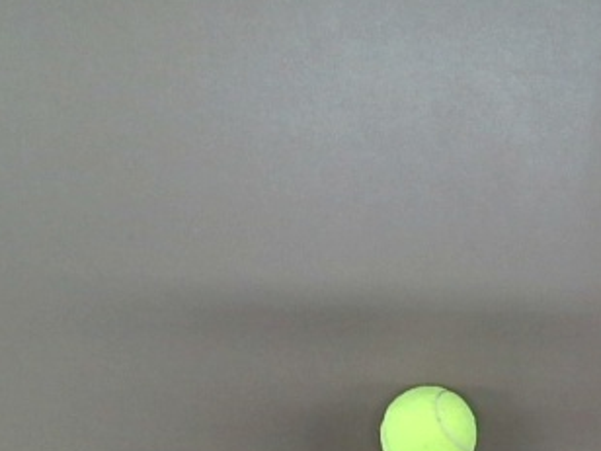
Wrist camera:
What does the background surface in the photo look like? It is a plain, smooth grey surface with some soft shadows.
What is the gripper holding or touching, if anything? No gripper is visible in the photo, and nothing is seen being held or touched by one.
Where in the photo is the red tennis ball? The tennis ball is in fact yellow-green, and it is at the bottom edge of the photo, right of centre.
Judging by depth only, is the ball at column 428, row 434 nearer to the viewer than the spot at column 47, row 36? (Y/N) Y
